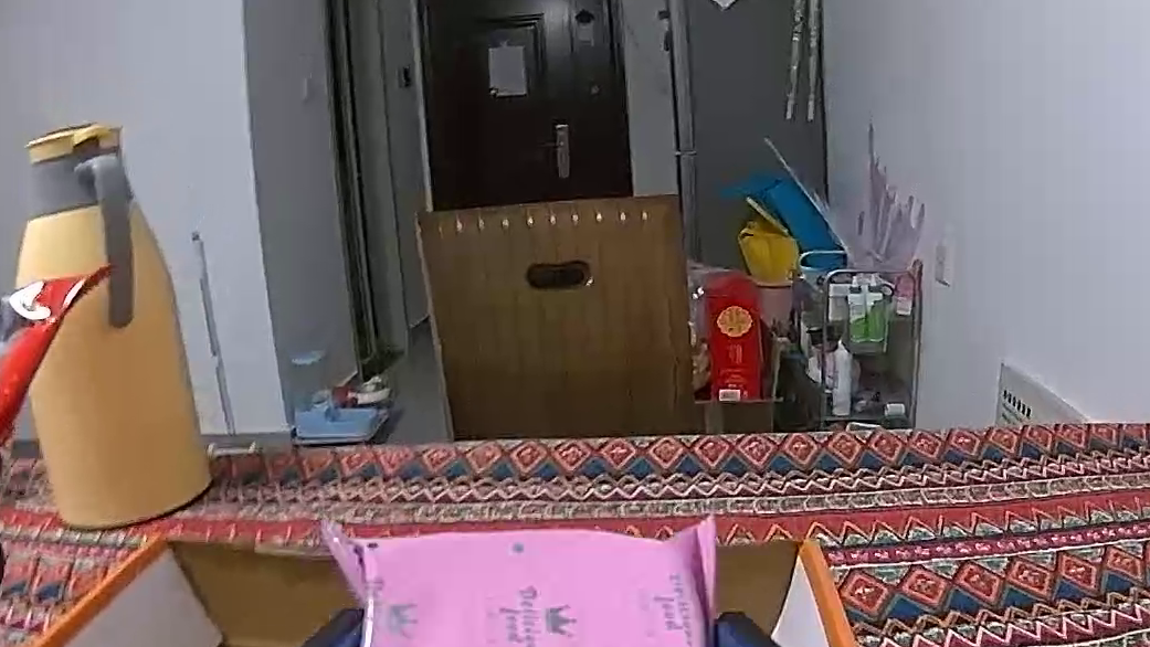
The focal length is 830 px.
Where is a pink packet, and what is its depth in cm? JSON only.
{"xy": [531, 640], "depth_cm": 12.6}
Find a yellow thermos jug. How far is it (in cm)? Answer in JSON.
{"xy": [114, 411], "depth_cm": 56.5}
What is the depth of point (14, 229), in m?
2.704
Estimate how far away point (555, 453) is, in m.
0.656
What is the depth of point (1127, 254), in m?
0.942
